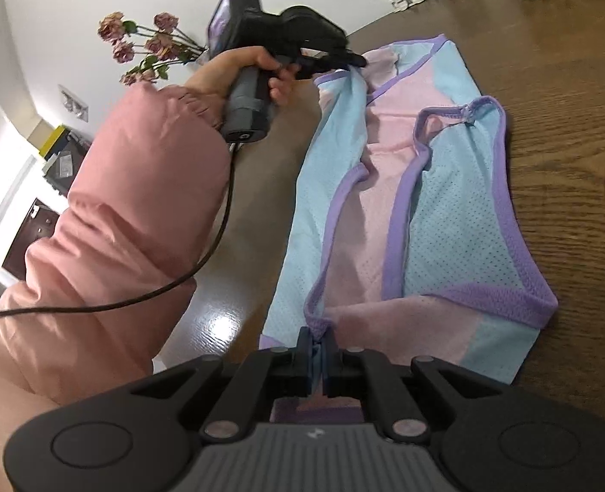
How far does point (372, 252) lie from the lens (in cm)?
19.9

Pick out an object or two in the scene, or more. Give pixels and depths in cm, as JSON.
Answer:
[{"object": "brown wooden table", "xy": [576, 148], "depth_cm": 12.7}]

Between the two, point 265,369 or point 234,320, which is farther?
point 234,320

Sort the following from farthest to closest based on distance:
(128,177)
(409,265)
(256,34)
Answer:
(256,34) > (128,177) > (409,265)

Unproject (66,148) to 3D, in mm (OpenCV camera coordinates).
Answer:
(-2469, -1030, 2545)

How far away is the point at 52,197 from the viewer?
3232mm

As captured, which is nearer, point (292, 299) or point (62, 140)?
point (292, 299)

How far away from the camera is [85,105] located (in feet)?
6.05

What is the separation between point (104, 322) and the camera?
213 mm

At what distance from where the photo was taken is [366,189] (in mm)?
238

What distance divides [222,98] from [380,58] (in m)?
0.26

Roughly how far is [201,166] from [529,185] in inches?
9.41

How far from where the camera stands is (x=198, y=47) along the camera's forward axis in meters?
0.82

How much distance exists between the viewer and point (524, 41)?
0.20 metres

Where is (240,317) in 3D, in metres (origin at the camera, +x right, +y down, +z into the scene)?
(-0.056, 0.064, 0.280)

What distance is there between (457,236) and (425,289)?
35 mm

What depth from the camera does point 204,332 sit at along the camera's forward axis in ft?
1.04

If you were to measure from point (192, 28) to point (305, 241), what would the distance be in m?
1.03
